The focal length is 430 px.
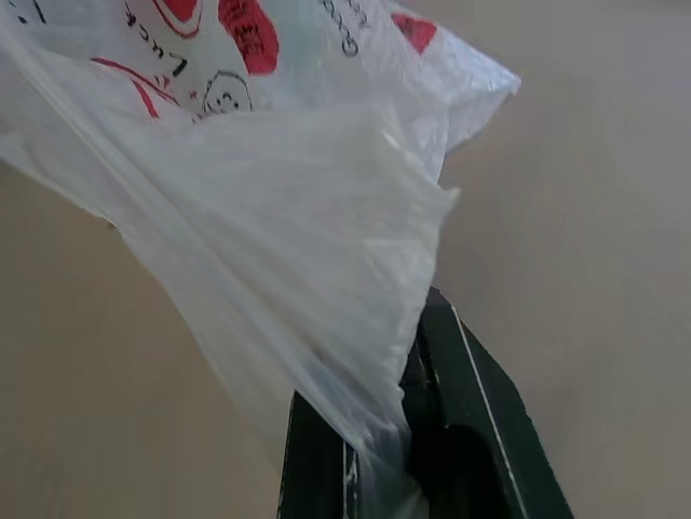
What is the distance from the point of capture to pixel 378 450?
61 mm

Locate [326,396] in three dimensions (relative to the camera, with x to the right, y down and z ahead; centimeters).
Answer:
(-0.2, 2.0, 6.4)

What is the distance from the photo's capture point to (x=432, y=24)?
20.9cm

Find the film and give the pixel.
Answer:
(323, 249)

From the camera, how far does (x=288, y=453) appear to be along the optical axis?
2.24 inches

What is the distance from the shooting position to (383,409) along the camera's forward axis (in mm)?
63

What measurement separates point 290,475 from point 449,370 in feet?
0.088

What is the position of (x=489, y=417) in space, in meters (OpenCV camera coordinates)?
(0.021, 0.022, 0.058)

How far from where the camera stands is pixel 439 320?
0.071m

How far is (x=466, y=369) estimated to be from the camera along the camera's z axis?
0.064 meters

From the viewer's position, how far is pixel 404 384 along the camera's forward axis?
2.58 inches

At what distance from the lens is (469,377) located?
0.063m

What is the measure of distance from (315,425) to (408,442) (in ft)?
0.048
